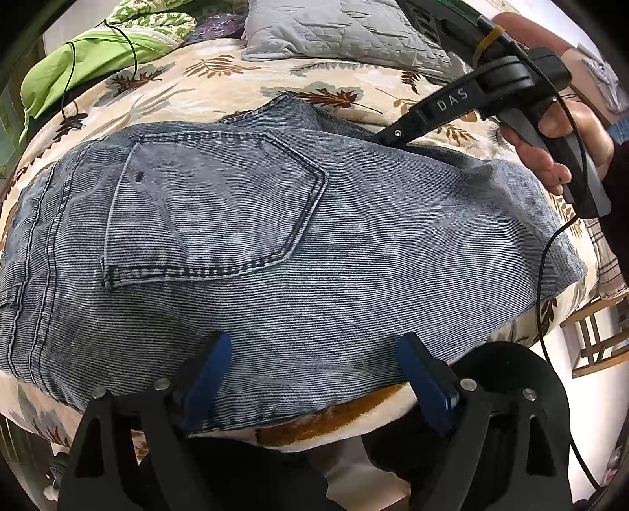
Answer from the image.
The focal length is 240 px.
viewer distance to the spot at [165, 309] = 0.10 m.
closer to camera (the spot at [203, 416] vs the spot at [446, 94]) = The spot at [203, 416].
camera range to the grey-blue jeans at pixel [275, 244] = 0.12 m.
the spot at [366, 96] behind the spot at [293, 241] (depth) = 0.16 m.
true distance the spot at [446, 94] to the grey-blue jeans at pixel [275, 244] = 0.13 m.
